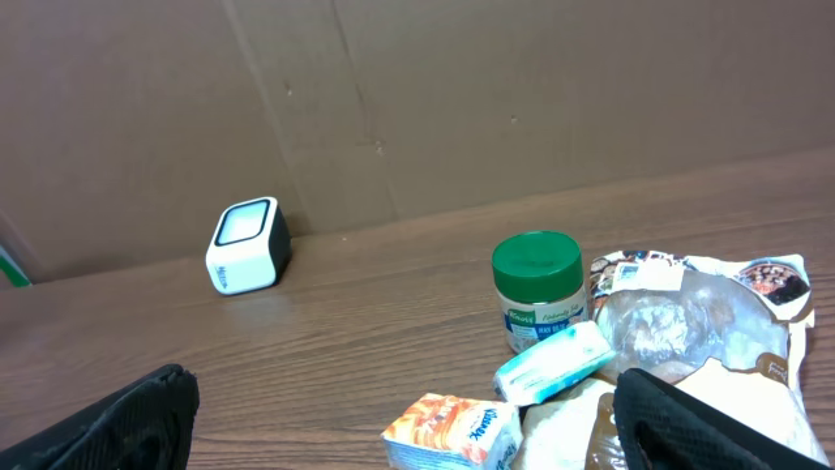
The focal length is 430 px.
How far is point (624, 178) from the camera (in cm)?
57.3
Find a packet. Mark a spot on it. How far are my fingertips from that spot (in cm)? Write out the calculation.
Where the fingertips would meet: at (412, 388), depth ≈ 9.5 cm
Packet: at (453, 432), depth ≈ 24.3 cm
Ahead = object depth - fingertip depth = 24.3 - 9.5 = 14.8 cm
Right of the fingertips ≈ 2.3 cm
Down from the fingertips ≈ 8.0 cm
Straight-line distance = √(ahead² + right² + down²) = √(14.8² + 2.3² + 8.0²) = 17.0 cm
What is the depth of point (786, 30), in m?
0.469
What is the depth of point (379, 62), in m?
0.554
